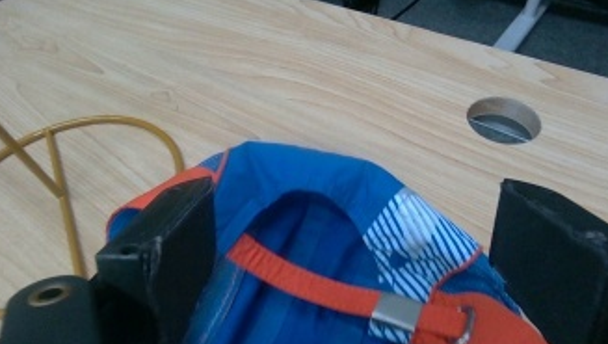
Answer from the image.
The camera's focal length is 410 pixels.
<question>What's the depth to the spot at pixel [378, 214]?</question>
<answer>The z-distance from the camera to the spot at pixel [378, 214] is 19.6 cm.</answer>
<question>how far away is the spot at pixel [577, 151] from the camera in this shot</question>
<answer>The image puts the spot at pixel [577, 151] at a depth of 26.0 cm.</answer>
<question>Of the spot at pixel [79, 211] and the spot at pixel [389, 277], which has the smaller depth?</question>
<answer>Out of the spot at pixel [79, 211] and the spot at pixel [389, 277], closest to the camera is the spot at pixel [389, 277].</answer>
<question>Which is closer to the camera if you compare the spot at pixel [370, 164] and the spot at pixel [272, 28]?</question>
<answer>Of the spot at pixel [272, 28] and the spot at pixel [370, 164], the one nearer the lens is the spot at pixel [370, 164].</answer>
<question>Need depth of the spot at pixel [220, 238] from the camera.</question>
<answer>Seen from the camera, the spot at pixel [220, 238] lies at a depth of 19.4 cm.</answer>
